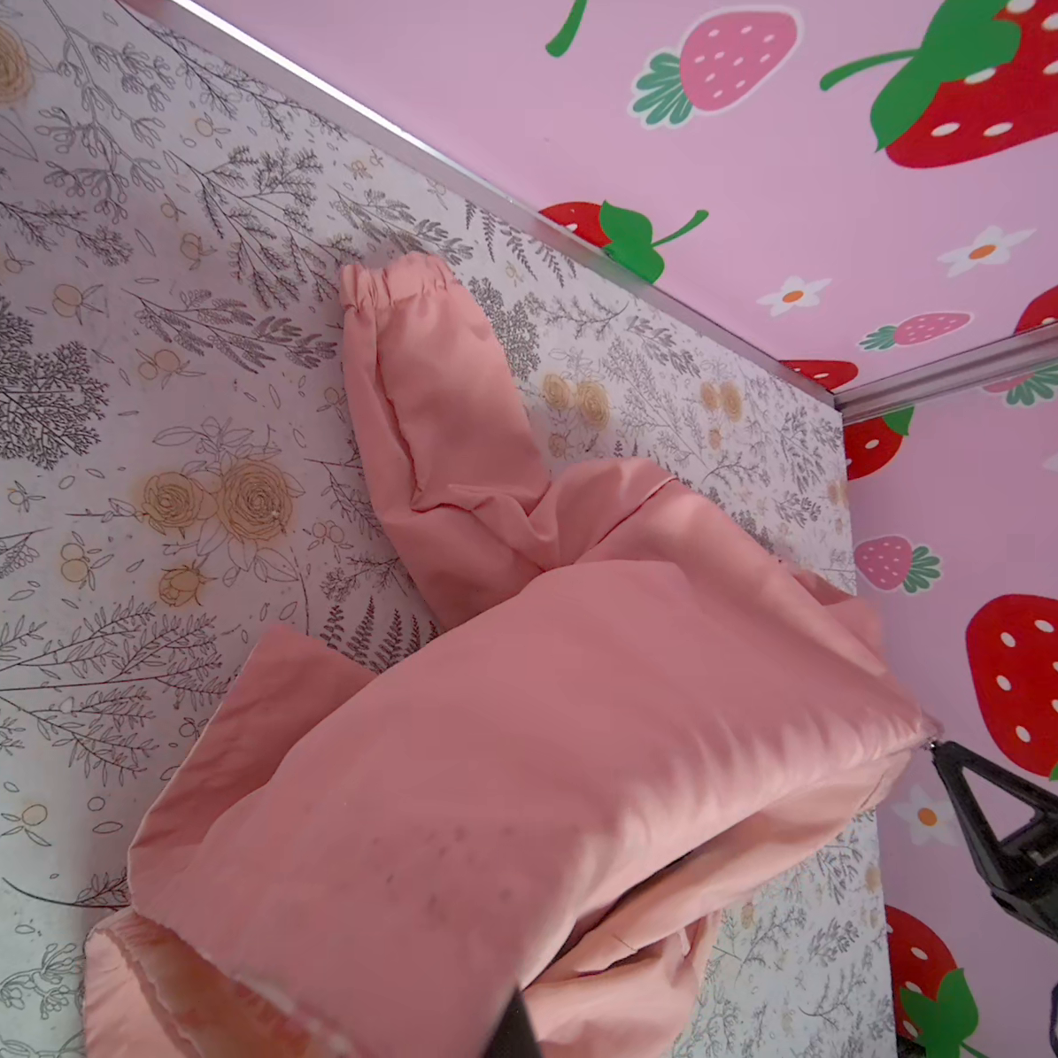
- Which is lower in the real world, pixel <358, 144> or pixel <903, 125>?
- Pixel <358, 144>.
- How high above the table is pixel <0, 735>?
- Approx. 0 mm.
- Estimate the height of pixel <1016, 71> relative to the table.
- Approx. 236 mm.
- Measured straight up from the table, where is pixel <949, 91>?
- Approx. 209 mm.
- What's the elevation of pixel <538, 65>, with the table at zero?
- Approx. 72 mm.
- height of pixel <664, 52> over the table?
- Approx. 121 mm.
